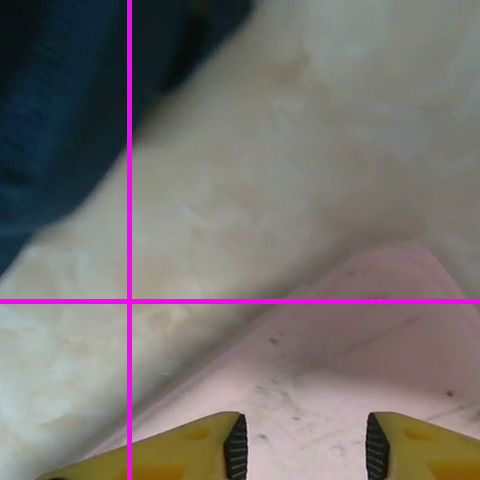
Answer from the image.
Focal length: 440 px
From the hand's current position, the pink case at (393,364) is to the right.
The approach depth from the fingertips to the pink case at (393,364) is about 3.8 cm.
